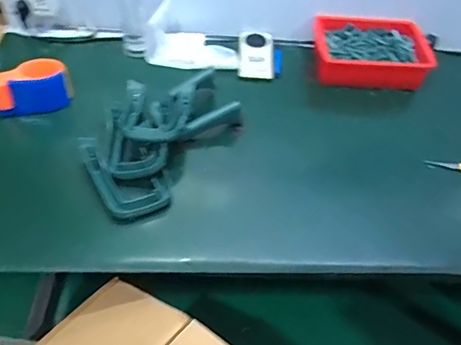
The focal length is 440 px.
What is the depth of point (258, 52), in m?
1.002
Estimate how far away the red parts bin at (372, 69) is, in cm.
101.4
